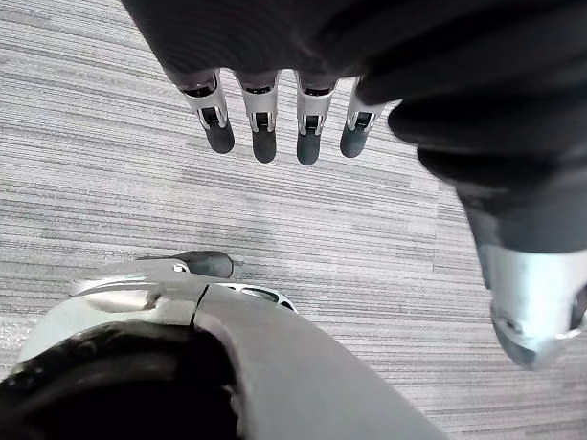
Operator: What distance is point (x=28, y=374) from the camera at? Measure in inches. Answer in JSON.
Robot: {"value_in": 3.8}
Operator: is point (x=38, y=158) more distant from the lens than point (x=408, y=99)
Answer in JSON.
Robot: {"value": true}
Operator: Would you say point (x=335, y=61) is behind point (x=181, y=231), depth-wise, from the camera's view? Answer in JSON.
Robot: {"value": false}
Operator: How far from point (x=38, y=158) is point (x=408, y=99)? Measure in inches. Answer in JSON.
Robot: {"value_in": 25.4}
